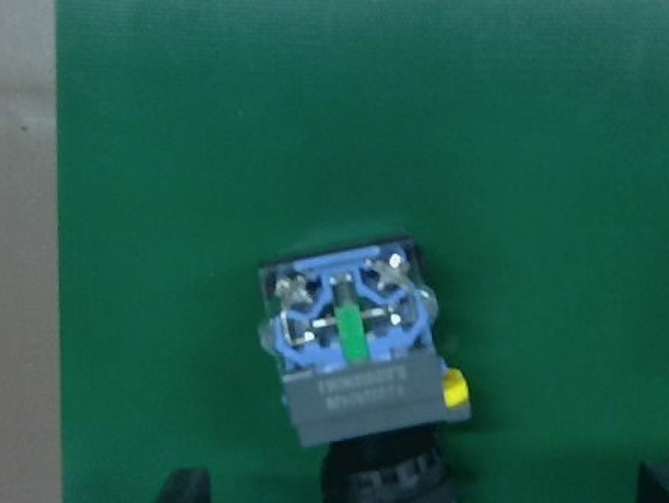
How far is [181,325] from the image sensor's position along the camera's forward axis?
0.549ft

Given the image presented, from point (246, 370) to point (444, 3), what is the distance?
0.10 metres

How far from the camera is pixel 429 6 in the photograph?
0.15 meters

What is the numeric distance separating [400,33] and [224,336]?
0.266 ft

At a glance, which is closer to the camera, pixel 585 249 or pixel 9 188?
pixel 585 249

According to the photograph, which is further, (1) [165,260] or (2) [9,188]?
(2) [9,188]

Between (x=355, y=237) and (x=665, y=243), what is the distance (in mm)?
71

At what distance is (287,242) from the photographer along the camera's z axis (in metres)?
0.16

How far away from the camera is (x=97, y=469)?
0.17 m

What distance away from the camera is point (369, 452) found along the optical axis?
0.15m

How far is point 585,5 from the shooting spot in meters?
0.15

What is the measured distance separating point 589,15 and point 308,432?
110 millimetres

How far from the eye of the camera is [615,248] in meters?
0.16

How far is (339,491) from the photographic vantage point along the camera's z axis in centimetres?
15.4

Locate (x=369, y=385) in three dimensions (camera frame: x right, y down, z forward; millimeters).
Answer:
(7, 28, 146)

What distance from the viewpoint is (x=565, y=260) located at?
15.9 centimetres

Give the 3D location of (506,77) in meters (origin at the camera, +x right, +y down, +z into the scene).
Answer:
(0.039, -0.039, 0.154)

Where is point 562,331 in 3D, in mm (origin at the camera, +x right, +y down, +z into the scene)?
(53, 19, 161)

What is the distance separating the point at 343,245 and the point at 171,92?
53 millimetres

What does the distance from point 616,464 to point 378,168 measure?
0.295 ft

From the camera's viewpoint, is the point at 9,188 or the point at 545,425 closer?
the point at 545,425
